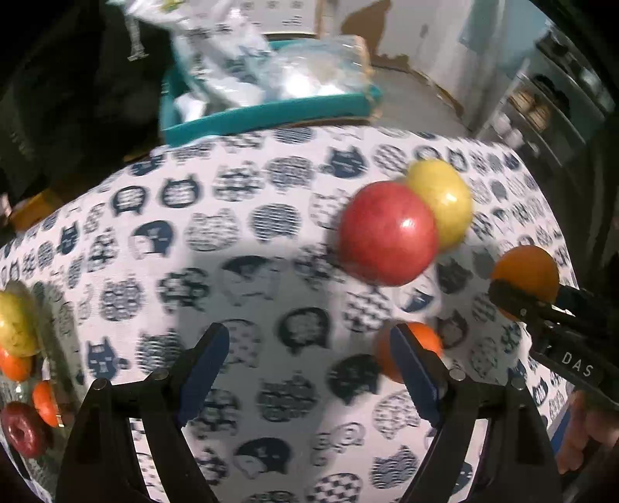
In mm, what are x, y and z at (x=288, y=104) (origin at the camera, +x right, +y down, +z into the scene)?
(-27, -218, 279)

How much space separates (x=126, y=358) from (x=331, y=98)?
0.390 m

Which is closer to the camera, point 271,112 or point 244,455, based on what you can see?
point 244,455

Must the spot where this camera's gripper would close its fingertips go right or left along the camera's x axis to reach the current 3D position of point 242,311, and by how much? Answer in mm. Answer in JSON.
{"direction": "left", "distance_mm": 45}

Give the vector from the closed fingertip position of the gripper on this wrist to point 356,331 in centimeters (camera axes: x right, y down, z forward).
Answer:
(3.6, 1.8, 3.9)

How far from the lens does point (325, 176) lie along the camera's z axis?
20.5cm

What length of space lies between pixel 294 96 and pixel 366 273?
0.302 meters

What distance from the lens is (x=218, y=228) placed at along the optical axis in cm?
17.8

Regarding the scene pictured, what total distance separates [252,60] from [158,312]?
1.238ft

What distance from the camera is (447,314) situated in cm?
18.4

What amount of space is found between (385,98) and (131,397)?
4.364 ft

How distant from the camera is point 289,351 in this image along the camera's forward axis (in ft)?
0.513

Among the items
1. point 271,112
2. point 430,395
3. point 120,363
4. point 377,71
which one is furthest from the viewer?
point 377,71

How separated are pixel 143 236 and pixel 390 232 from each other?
0.182 m

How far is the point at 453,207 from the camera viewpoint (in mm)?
155

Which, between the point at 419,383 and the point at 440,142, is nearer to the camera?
the point at 419,383

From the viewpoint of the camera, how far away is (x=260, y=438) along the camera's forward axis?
0.416 ft

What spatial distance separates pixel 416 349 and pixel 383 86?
56.50 inches

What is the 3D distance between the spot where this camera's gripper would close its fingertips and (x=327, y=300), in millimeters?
47

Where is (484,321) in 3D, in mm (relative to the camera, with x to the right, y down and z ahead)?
(176, 60, 182)

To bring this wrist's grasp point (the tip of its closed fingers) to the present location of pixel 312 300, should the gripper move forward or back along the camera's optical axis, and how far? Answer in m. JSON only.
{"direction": "forward", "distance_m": 0.042}

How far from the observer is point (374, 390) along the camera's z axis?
0.153 meters

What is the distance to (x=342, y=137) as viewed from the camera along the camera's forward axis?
21.1 cm

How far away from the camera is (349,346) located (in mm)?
164

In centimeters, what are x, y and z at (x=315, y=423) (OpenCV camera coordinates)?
(0.5, 11.3, 13.8)

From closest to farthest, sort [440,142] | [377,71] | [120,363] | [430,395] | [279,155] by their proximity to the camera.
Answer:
[430,395] < [120,363] < [279,155] < [440,142] < [377,71]

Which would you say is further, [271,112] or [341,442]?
[271,112]
